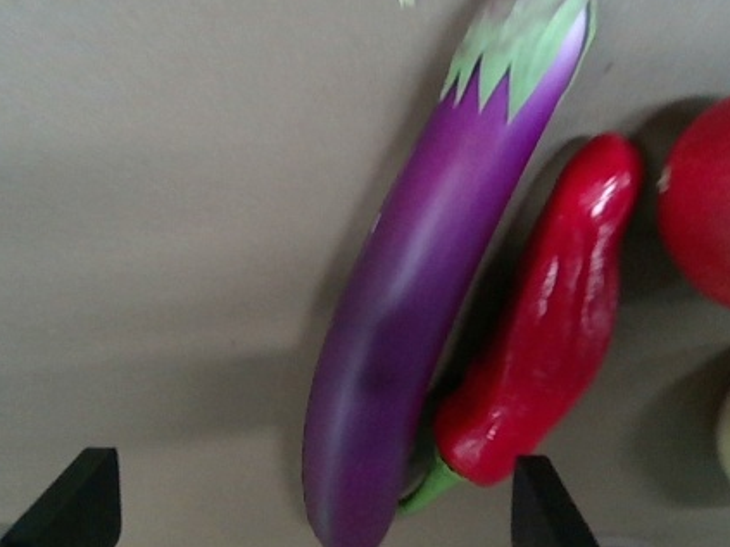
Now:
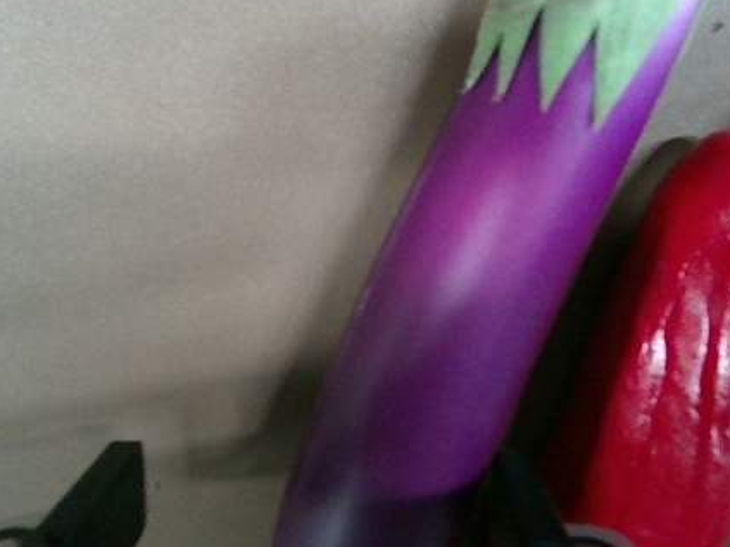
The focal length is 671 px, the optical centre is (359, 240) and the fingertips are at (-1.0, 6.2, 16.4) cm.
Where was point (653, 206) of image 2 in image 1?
[559, 177]
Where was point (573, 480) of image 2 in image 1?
[499, 339]
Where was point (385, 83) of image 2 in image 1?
[397, 91]
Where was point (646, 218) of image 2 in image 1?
[555, 185]
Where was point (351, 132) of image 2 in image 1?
[374, 120]
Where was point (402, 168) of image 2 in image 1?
[404, 143]
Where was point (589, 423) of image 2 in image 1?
[510, 309]
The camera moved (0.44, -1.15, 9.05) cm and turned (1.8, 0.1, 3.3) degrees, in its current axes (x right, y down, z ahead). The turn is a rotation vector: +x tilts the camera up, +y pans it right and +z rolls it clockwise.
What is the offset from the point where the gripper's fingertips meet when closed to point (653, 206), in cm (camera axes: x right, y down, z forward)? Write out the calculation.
Match in image 1: (559, 177)
Lens distortion: small
Without the rotation = (559, 177) rotated by (-1.8, -0.1, -3.3) degrees = (554, 187)
Disparity in x = 554 - 653 = -99 px
Pixels from centre = 554 - 359 = 195 px
Depth = (focal length × move right - pixels from centre × move ahead) / disparity = (671 × 0.44 - 195 × 9.05) / (-99) = (295.24 - 1764.75) / (-99) = -1469.51 / (-99) = 14.8 cm
Right of the camera = (x - centre x) × depth / focal length = (653 - 359) × 14.8 / 671 = 6.5 cm
Down from the camera = (y - centre y) × depth / focal length = (206 - 240) × 14.8 / 671 = -0.7 cm
From the fingertips = (right, down, depth) - fingertips = (6.5, -0.7, 14.8) - (-1.0, 6.2, 16.4) = (7.5, -6.9, -1.6) cm
Is that point where the fingertips would close? no
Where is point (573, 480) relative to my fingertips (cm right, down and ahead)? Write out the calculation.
Match in image 1: (499, 339)
Lens distortion: small
Without the rotation = (499, 339) rotated by (-1.8, -0.1, -3.3) degrees = (505, 352)
Disparity in y = 352 - 480 = -128 px
Pixels from centre = 352 - 240 = 112 px
Depth = (focal length × move down - pixels from centre × move ahead) / disparity = (671 × (-1.15) - 112 × 9.05) / (-128) = (-771.65 - 1013.6) / (-128) = -1785.25 / (-128) = 13.9 cm
Right of the camera = (x - centre x) × depth / focal length = (573 - 359) × 13.9 / 671 = 4.4 cm
Down from the camera = (y - centre y) × depth / focal length = (480 - 240) × 13.9 / 671 = 5.0 cm
From the fingertips = (right, down, depth) - fingertips = (4.4, 5.0, 13.9) - (-1.0, 6.2, 16.4) = (5.4, -1.2, -2.5) cm
Is that point where the fingertips would close? no
